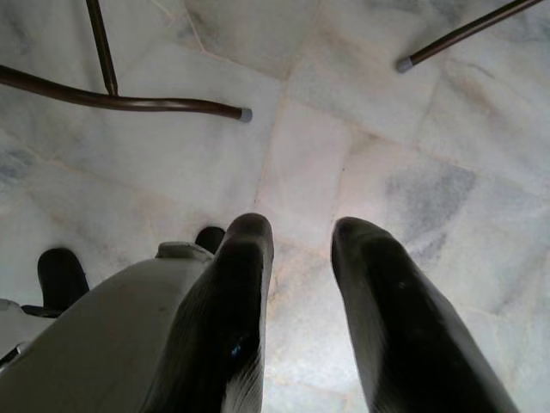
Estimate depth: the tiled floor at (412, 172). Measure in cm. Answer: 67.4 centimeters
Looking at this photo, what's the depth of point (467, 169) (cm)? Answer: 68.0 centimeters
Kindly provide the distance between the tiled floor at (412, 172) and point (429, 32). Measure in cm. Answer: 28.7 centimeters
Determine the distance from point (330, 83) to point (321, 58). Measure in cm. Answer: 5.4 centimeters
